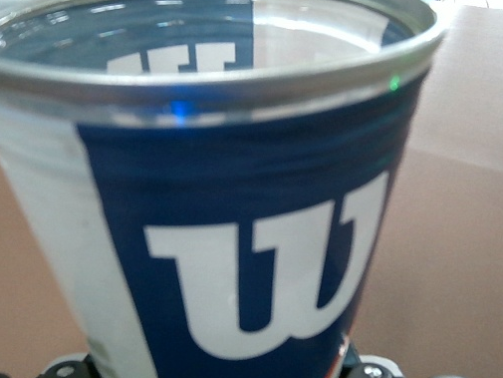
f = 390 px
**Camera frame question: should the TCP go up or down to point at the can?**
up

